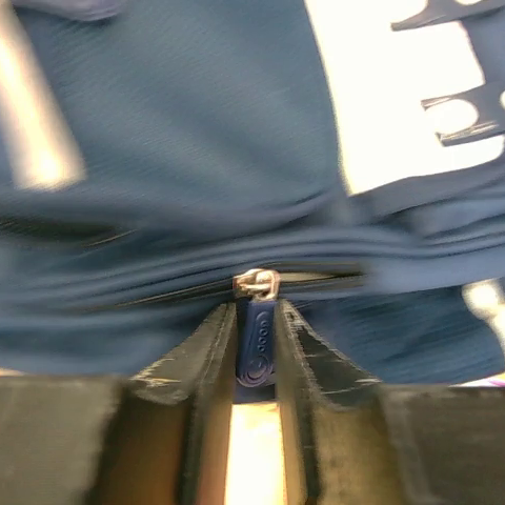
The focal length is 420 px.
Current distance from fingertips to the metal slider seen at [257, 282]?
1.0 cm

